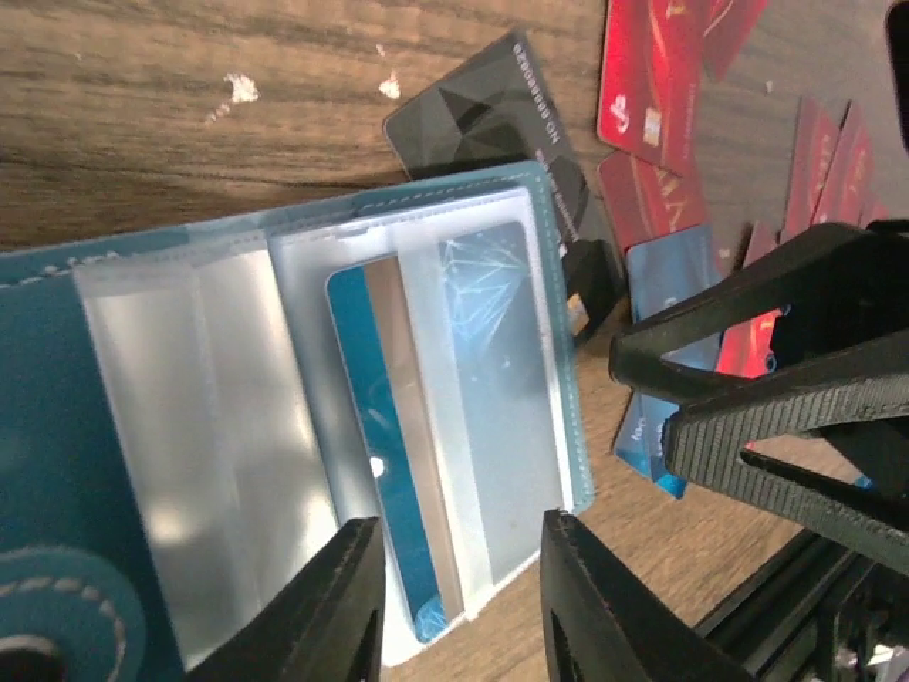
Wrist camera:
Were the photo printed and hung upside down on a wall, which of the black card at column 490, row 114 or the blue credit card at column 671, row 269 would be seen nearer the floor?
the black card
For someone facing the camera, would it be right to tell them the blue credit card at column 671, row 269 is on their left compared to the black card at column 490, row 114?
yes
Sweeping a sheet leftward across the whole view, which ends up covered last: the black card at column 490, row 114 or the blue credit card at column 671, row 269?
the black card
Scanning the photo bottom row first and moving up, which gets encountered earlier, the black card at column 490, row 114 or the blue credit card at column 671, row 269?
the blue credit card
